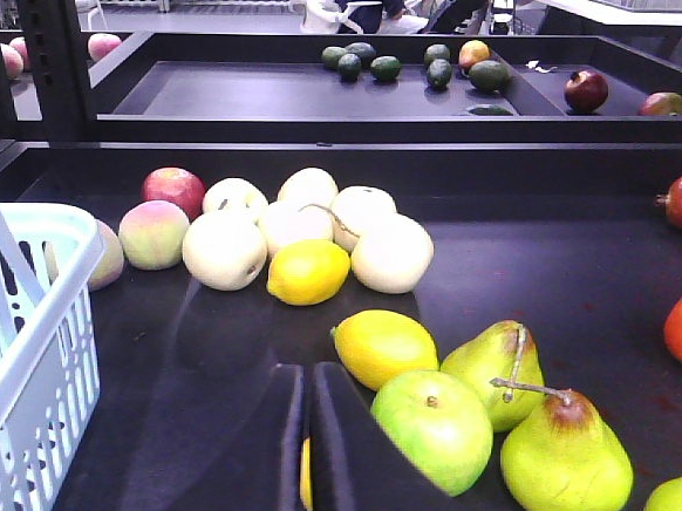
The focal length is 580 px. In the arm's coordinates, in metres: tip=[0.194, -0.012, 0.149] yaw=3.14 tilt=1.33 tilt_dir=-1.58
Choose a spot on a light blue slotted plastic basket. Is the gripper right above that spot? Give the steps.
Light blue slotted plastic basket: pixel (19, 352)
Spot straight below the gripper: below the picture
Error right in the picture ≈ -0.130 m
Error up in the picture ≈ 0.127 m
Picture right, in the arm's axes = (cos(yaw), sin(yaw)) = (cos(3.14), sin(3.14)) = (-1.000, 0.002)
Picture up, in the arm's axes = (-sin(yaw), cos(yaw)) = (-0.002, -1.000)
Move = error right * picture right + error up * picture up = -0.130 * (-1.000, 0.002) + 0.127 * (-0.002, -1.000) = (0.130, -0.127) m
New position = tip + move = (0.194, -0.012) + (0.130, -0.127) = (0.324, -0.139) m
Distance to move = sqrt(0.130^2 + (-0.127)^2) = 0.182 m
Lined up (within 0.02 m)? 0.182 >= 0.02, so no
